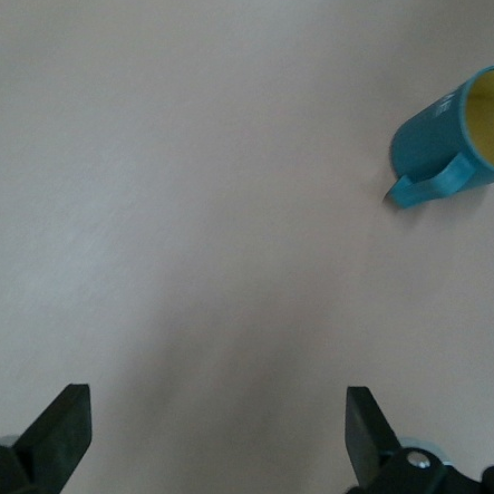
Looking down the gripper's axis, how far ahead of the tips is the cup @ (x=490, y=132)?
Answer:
18.2 cm
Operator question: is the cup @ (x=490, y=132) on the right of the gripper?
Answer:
yes
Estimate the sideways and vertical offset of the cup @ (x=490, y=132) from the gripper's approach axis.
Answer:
20.0 cm to the right, 12.4 cm up
